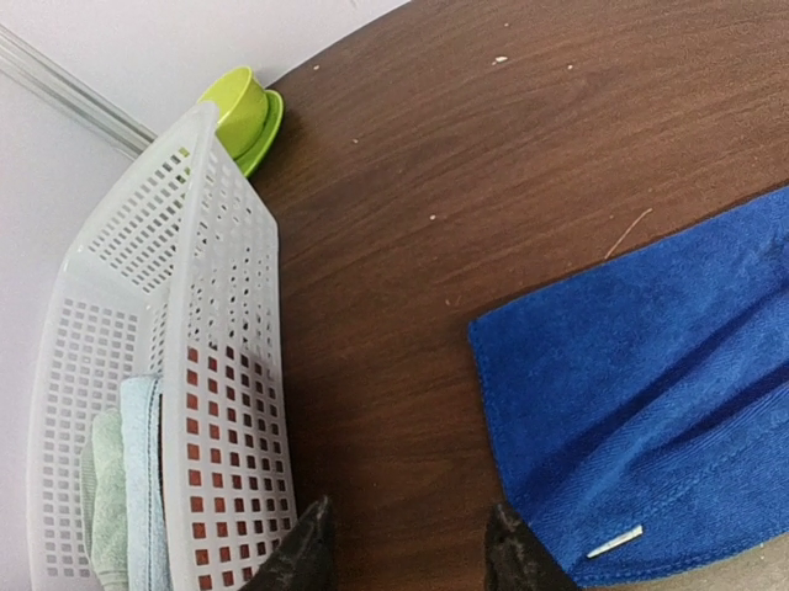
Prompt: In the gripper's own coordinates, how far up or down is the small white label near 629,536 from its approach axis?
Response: down: 0.057 m

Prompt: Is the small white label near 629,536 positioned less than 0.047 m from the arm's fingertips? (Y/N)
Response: N

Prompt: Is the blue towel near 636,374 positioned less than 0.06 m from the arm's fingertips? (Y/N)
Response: N

